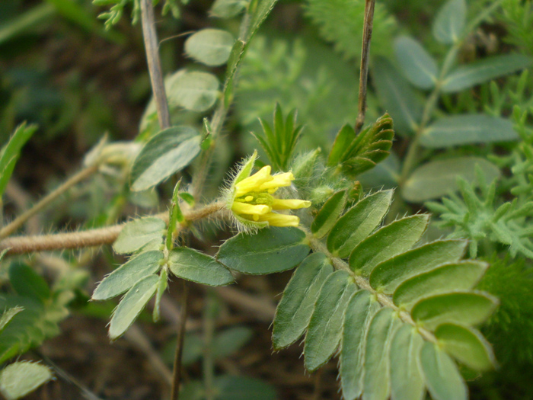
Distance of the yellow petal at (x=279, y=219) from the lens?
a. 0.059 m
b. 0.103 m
a
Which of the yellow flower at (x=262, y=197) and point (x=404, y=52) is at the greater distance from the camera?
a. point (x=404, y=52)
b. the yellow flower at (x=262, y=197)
a
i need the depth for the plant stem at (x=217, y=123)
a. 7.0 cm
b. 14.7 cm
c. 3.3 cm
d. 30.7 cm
a
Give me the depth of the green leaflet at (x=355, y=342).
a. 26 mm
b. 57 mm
b
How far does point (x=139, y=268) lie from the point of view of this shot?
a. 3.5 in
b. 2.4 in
b
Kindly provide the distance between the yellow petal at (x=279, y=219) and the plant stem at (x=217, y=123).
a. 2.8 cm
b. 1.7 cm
b
